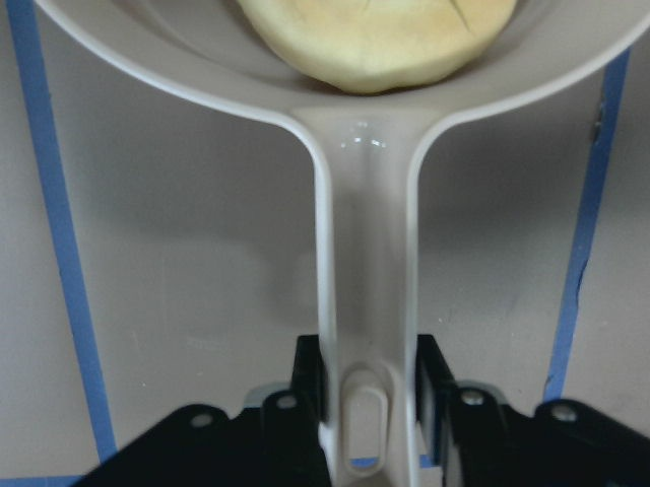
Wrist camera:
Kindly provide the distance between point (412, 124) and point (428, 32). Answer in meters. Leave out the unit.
0.042
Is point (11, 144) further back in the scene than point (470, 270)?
nope
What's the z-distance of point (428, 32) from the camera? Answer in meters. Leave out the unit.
0.168
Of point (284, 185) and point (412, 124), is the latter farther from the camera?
nope
